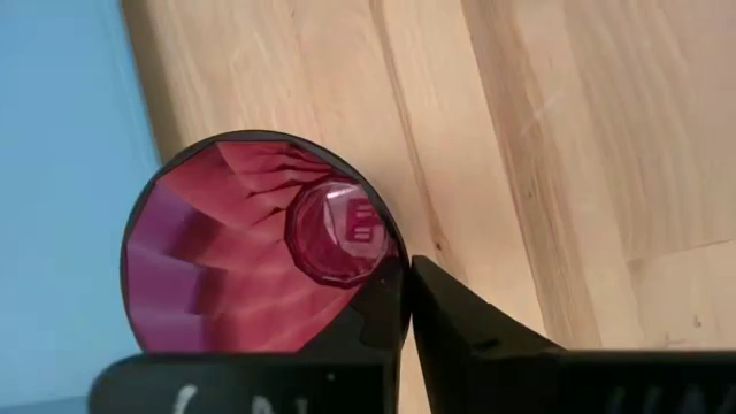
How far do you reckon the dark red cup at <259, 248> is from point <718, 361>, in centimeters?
about 12.4 cm

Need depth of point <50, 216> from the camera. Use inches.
about 10.5 in

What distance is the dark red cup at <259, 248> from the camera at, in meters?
about 0.135 m

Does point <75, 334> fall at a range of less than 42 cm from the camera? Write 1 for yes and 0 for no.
1

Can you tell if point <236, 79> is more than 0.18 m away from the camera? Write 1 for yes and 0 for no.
1

